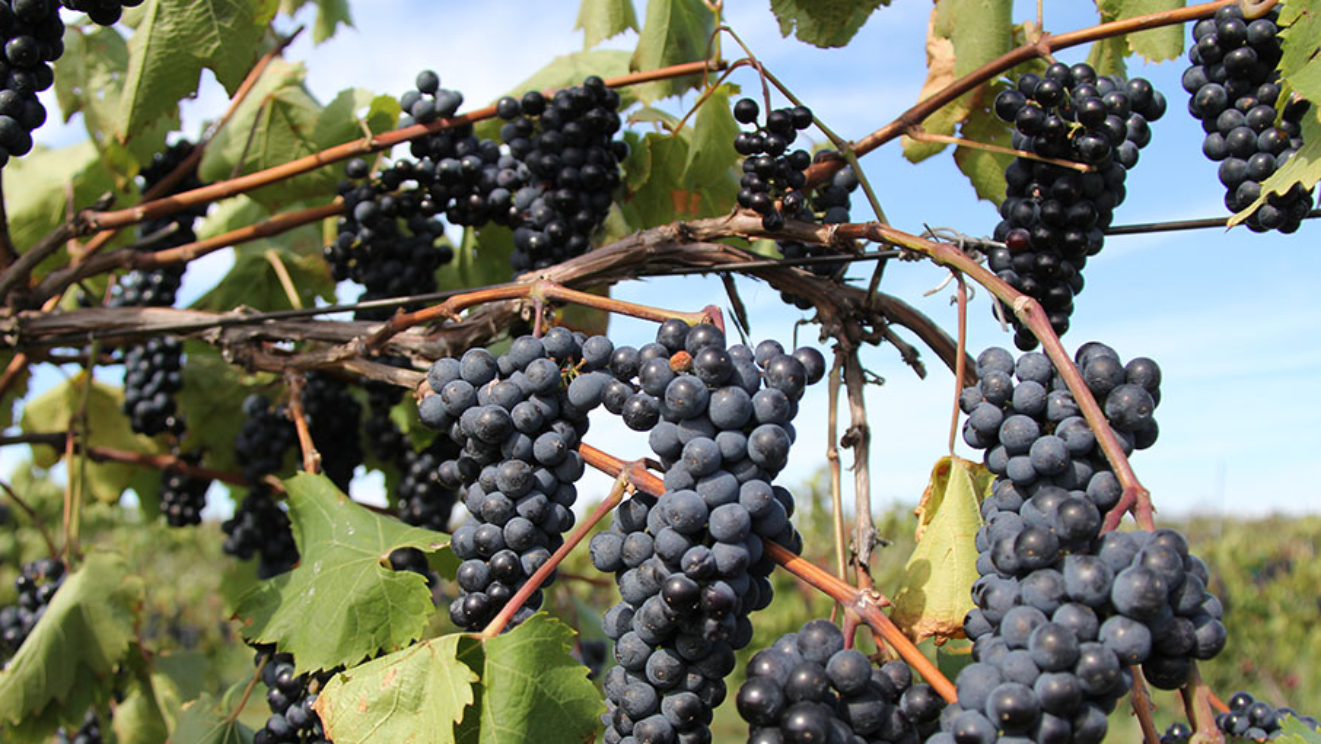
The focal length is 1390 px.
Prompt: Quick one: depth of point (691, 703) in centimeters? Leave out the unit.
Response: 52.4

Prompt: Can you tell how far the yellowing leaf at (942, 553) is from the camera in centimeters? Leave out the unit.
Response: 55.7

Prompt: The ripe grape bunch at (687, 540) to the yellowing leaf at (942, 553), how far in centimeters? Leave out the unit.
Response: 11.3

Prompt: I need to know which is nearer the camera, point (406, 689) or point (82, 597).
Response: point (406, 689)

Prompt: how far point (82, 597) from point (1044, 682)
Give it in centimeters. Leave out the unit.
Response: 60.5

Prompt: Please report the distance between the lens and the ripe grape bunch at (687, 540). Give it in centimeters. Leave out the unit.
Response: 51.3

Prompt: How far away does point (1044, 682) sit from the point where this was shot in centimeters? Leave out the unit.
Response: 45.5

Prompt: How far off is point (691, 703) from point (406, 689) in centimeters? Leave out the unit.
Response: 12.4

